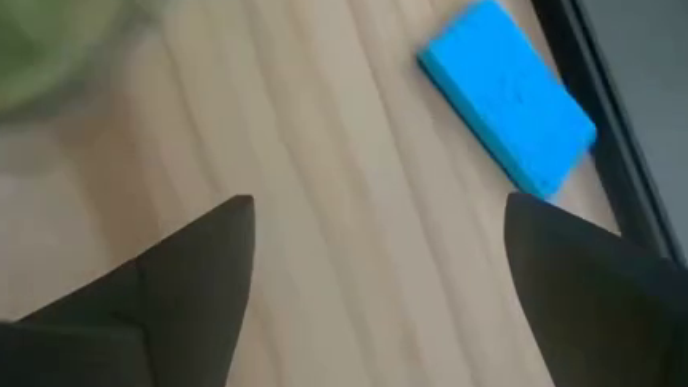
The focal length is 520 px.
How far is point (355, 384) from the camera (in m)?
0.218
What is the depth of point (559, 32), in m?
0.315
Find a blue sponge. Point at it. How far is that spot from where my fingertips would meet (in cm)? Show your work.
Where the fingertips would meet: at (386, 215), depth ~ 10.9 cm
Blue sponge: at (522, 114), depth ~ 27.7 cm
Ahead = object depth - fingertip depth = 27.7 - 10.9 = 16.8 cm
Right of the fingertips ~ 9.0 cm
Down from the fingertips ~ -2.5 cm
Straight-line distance = sqrt(ahead**2 + right**2 + down**2) = sqrt(16.8**2 + 9.0**2 + (-2.5)**2) = 19.2 cm
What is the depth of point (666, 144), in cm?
168.4
